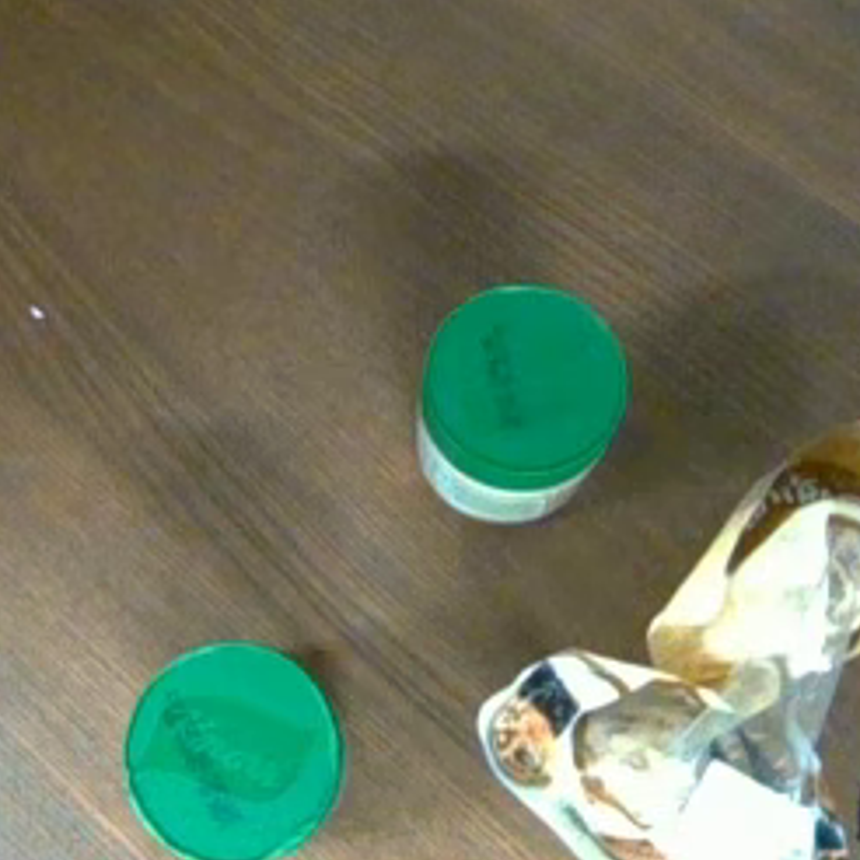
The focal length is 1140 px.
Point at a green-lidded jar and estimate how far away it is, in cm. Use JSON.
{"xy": [232, 760], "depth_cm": 34.2}
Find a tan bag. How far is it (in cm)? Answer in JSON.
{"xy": [858, 533], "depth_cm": 37.5}
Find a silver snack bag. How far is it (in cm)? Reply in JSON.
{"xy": [665, 791], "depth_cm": 35.3}
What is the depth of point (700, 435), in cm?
44.8
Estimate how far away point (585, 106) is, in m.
0.502
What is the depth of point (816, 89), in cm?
49.5
